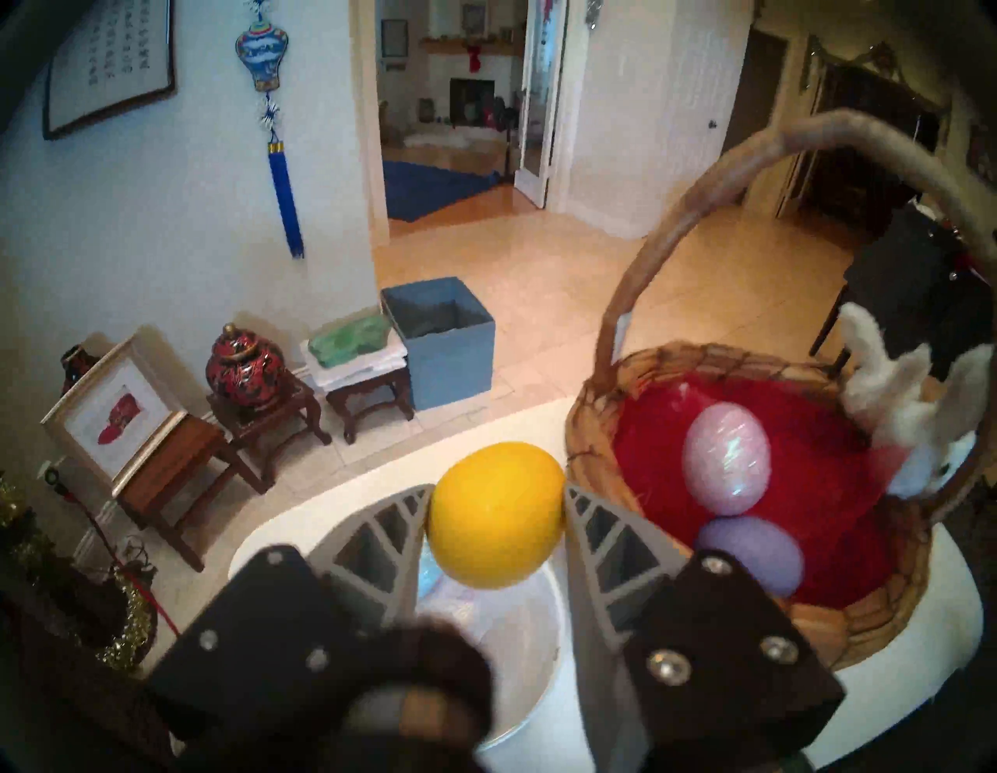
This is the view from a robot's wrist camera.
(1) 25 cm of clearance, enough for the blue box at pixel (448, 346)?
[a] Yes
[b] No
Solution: [b]
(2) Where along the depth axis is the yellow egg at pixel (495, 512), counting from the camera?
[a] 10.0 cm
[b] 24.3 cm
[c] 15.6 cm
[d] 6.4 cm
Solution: [a]
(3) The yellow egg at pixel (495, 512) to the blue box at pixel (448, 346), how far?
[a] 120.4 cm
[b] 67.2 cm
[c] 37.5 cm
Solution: [a]
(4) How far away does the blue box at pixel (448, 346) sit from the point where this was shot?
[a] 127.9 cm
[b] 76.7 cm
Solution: [a]
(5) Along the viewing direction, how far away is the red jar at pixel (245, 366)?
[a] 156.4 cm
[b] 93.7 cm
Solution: [b]
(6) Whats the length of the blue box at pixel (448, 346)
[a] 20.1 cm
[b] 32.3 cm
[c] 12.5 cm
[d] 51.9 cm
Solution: [d]
